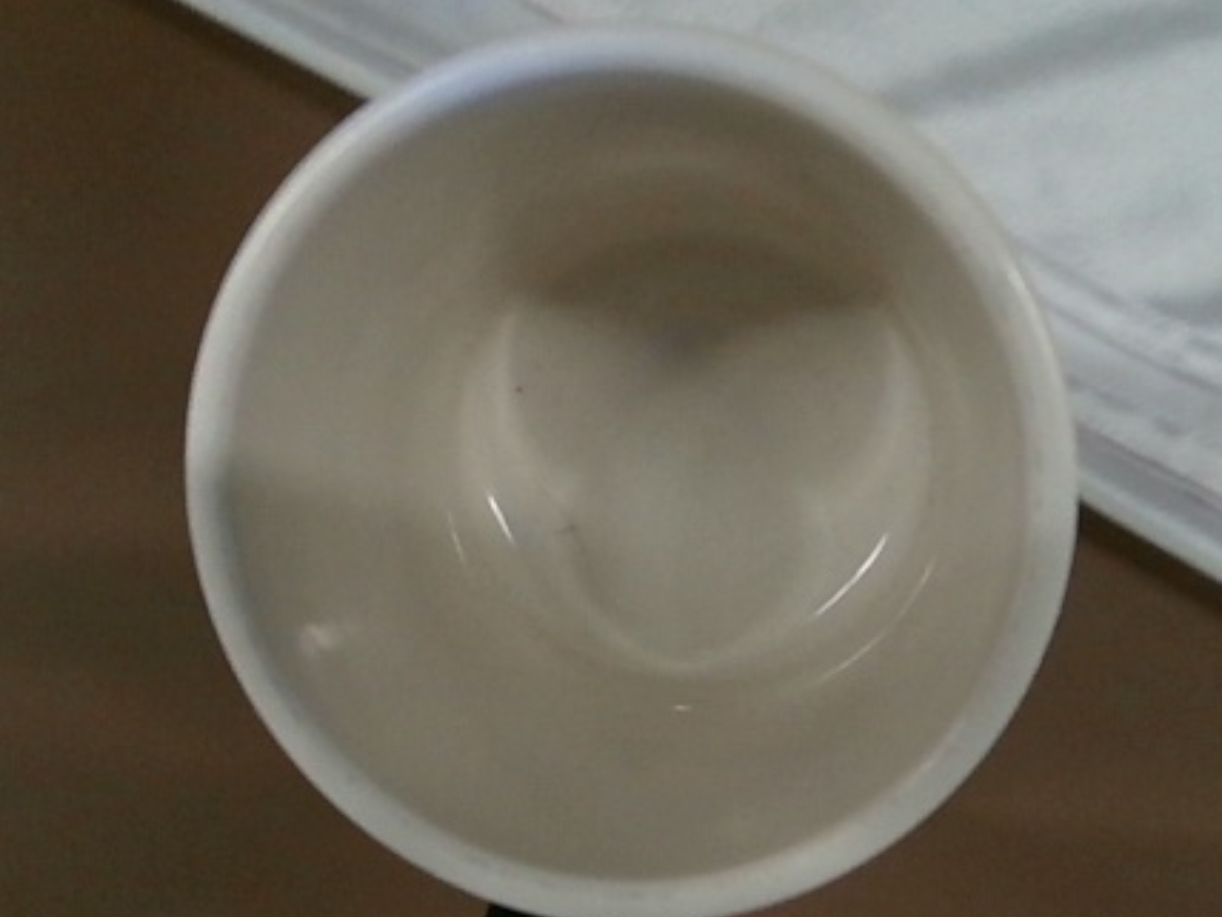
- Give your best guess for how wide the cup near (638, 487) is. Measure in inches. Roughly is fine. Format: JSON
- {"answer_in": 4}
